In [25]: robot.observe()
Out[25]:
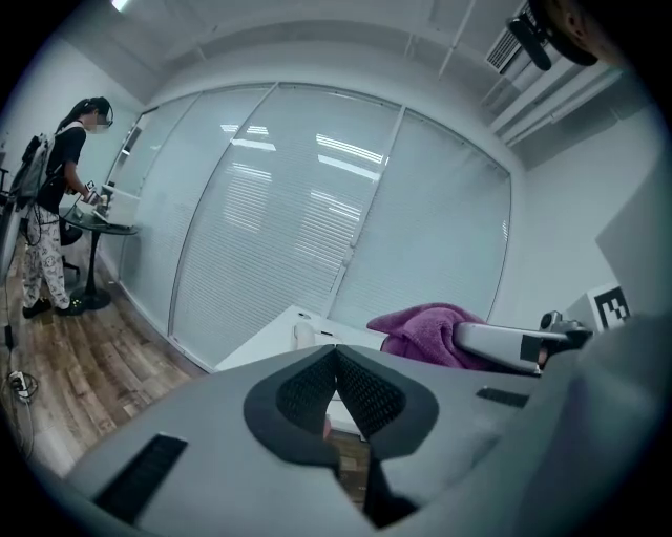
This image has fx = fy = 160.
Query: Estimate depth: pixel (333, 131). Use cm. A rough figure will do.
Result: Close to 87 cm.
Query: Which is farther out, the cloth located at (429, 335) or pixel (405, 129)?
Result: Pixel (405, 129) is further.
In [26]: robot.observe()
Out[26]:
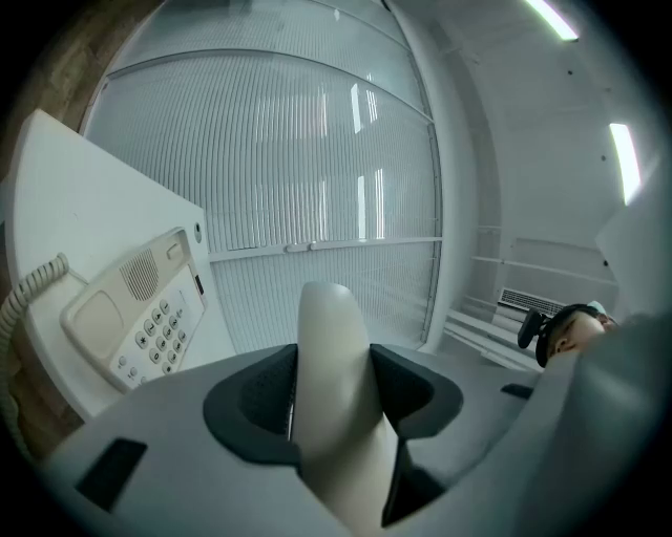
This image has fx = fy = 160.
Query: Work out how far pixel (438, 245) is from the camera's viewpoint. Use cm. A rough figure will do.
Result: Close to 127 cm.
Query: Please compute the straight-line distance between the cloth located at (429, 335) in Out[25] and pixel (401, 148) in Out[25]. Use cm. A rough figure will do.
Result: Roughly 119 cm.
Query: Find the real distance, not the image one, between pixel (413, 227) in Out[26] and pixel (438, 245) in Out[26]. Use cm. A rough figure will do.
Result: Somewhere around 42 cm.
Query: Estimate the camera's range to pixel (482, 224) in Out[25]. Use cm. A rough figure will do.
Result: Estimated at 86 cm.
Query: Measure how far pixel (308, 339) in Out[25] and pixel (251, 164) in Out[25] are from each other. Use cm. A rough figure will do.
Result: ~111 cm
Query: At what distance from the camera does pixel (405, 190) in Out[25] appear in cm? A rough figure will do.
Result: Depth: 87 cm.
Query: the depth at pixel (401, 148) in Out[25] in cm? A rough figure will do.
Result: I'd say 87 cm.
